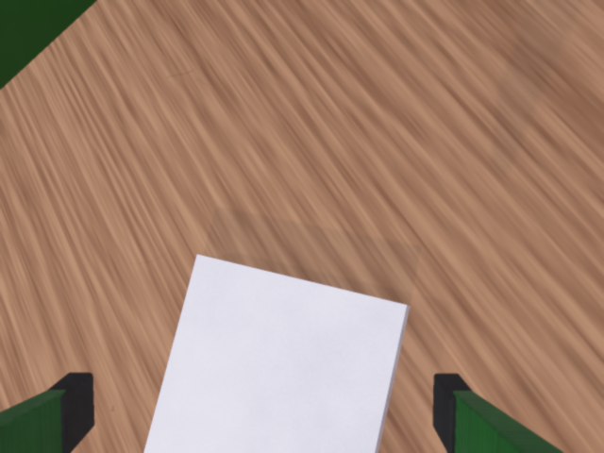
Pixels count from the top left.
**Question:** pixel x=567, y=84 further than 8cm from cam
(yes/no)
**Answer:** Yes.

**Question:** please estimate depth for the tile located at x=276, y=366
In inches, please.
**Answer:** About 6.8in.

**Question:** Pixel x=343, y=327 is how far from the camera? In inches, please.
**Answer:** Approximately 6.6in.

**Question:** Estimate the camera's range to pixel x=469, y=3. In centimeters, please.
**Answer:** Estimated at 18.2cm.

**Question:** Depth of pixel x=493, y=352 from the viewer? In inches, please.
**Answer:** It's roughly 6.2in from the lens.

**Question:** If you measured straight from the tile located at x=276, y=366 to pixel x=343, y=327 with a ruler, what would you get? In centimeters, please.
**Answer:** Approximately 2.8cm.

